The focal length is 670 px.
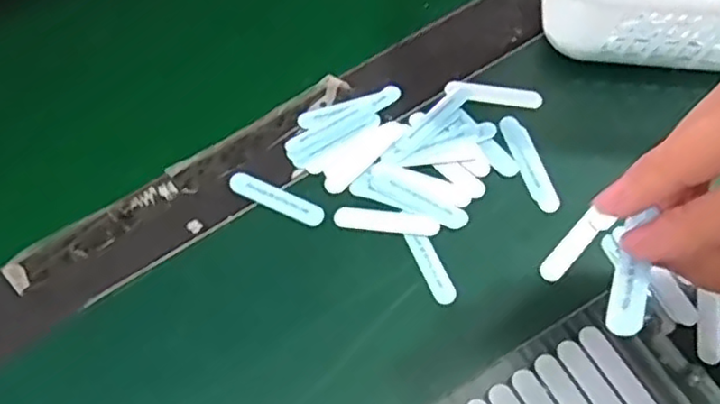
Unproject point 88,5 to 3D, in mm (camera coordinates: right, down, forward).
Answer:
(-272, -197, 668)

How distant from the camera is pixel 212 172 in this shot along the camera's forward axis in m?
0.343

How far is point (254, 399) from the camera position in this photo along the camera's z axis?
0.952 feet

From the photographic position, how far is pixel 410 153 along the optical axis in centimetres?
34.1

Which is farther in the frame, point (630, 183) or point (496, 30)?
point (496, 30)

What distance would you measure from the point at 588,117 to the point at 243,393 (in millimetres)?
224

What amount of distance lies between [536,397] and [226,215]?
16.8 centimetres

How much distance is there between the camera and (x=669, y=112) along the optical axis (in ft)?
1.147

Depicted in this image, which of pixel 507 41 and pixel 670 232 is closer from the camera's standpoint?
pixel 670 232

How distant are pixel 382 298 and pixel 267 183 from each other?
0.084 m

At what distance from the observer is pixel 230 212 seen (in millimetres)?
332

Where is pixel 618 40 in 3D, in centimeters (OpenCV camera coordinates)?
(13.2, -8.2, 33.9)

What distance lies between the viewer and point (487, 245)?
0.320 metres

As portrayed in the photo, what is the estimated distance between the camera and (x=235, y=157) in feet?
1.135

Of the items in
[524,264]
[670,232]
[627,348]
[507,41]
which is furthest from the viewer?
[507,41]

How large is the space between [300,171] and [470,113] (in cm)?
9.5

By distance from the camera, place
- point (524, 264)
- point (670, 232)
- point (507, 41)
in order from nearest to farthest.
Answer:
point (670, 232) → point (524, 264) → point (507, 41)

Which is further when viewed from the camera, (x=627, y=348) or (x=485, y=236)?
(x=485, y=236)

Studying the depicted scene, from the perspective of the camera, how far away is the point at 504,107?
35.4 cm

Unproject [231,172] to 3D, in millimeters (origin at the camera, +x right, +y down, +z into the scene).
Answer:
(-66, -15, 341)

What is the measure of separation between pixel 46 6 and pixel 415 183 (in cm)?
51.1

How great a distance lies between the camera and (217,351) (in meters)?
0.299

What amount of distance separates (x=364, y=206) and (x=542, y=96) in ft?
0.380
